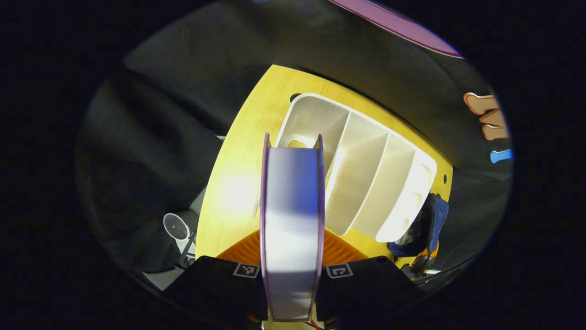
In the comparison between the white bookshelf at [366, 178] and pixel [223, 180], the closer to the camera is the white bookshelf at [366, 178].
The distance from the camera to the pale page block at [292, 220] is 0.085 metres.
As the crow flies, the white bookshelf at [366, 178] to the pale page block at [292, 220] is 0.220 metres.
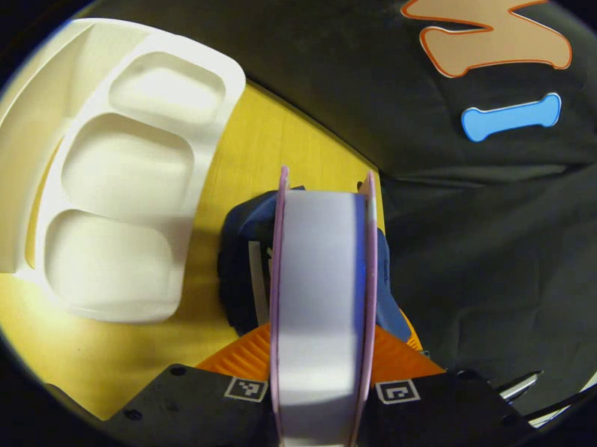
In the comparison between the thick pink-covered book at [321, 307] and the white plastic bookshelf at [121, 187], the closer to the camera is the thick pink-covered book.
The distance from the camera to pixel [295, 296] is 0.086 metres.
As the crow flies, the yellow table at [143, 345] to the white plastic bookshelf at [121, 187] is 0.234 metres.
